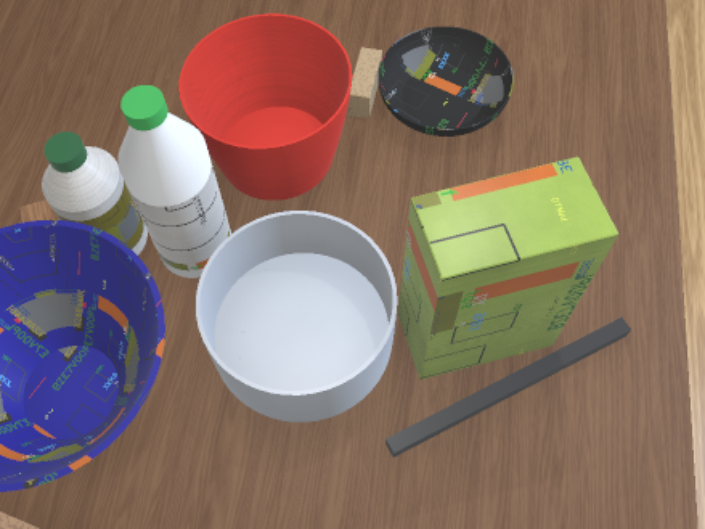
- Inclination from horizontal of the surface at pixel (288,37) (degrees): 82
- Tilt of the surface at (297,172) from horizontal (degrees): 80
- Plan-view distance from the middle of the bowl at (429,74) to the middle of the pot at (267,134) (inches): 7
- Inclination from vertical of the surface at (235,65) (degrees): 10
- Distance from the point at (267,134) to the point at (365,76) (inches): 4
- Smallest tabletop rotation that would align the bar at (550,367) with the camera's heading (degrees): 62
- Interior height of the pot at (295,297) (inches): 3
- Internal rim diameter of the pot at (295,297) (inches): 6
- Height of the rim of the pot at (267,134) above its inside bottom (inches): 4
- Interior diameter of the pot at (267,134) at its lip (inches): 6
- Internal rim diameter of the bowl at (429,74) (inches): 5
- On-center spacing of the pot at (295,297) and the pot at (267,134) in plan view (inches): 8
